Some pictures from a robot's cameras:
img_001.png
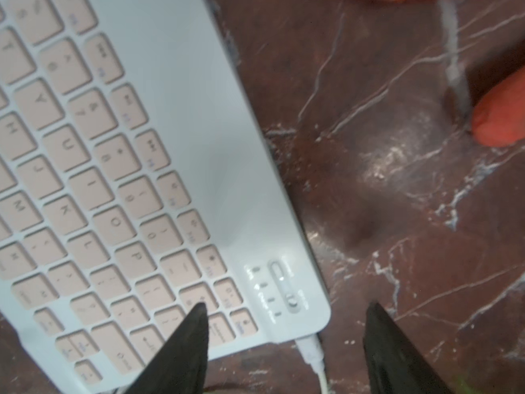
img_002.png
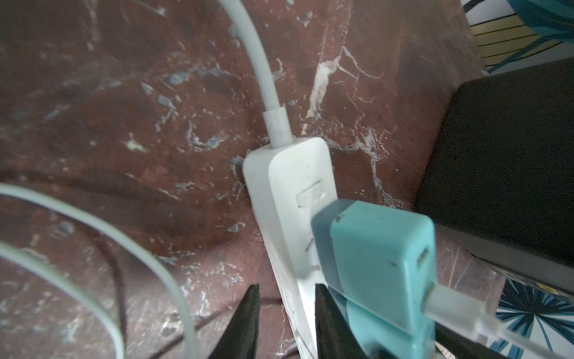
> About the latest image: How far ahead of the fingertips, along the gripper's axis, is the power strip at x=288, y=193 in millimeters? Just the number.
18
